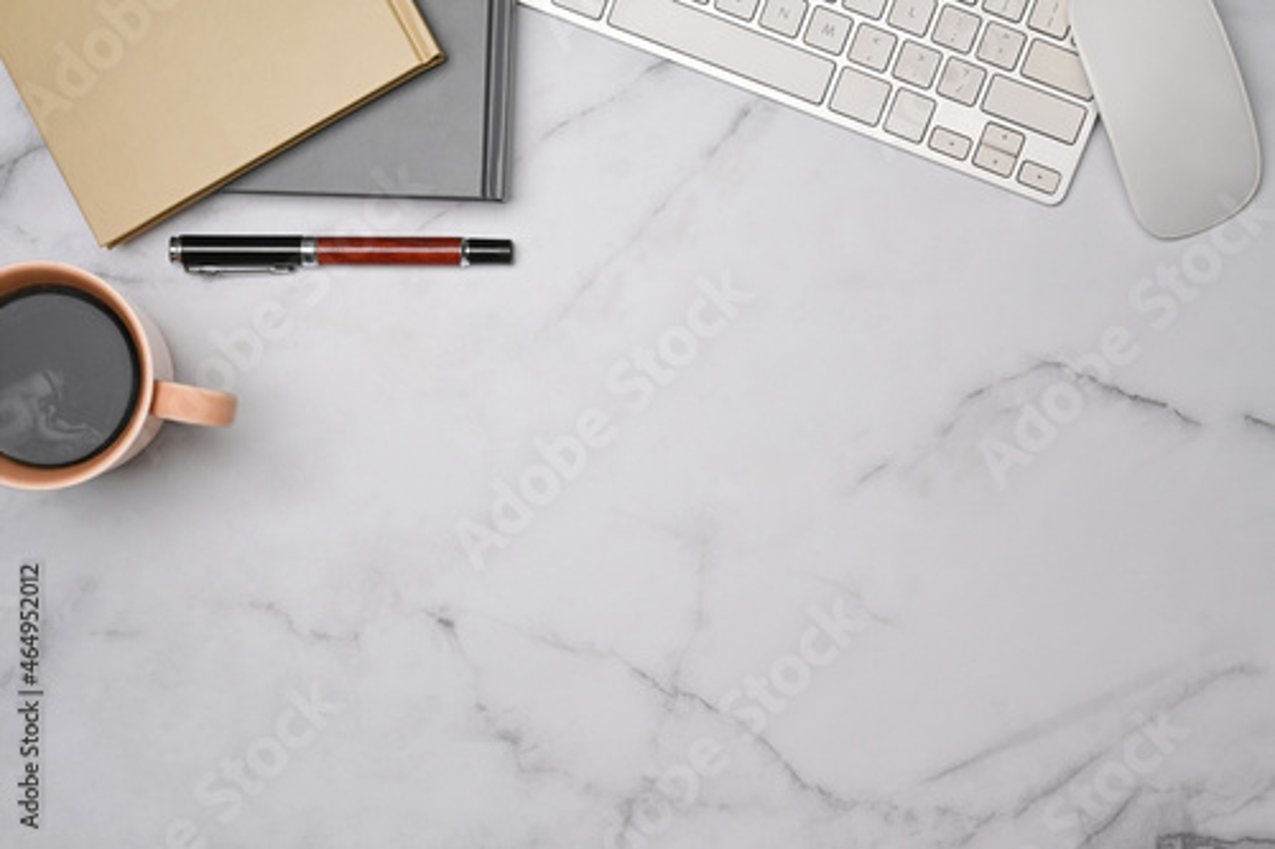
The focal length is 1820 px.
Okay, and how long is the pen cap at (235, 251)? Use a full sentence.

Measured along its longest side, the pen cap at (235, 251) is about 53 mm.

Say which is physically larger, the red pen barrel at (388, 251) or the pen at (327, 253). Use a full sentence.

Of the pen at (327, 253) and the red pen barrel at (388, 251), the object with the longer maximum extent is the pen.

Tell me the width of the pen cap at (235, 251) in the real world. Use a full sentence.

The width across the pen cap at (235, 251) works out to 11 mm.

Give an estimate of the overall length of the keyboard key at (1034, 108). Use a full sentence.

The estimated length of the keyboard key at (1034, 108) is 40 mm.

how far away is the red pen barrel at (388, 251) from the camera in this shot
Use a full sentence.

In this image, the depth of the red pen barrel at (388, 251) is roughly 727 mm.

